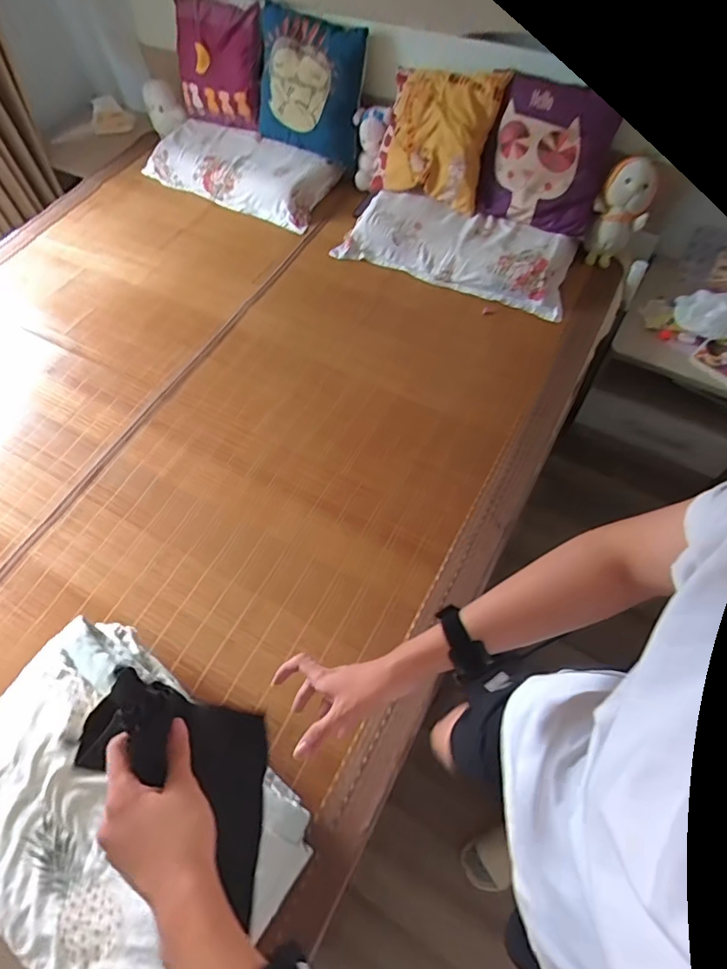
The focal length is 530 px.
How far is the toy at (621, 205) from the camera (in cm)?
119.1
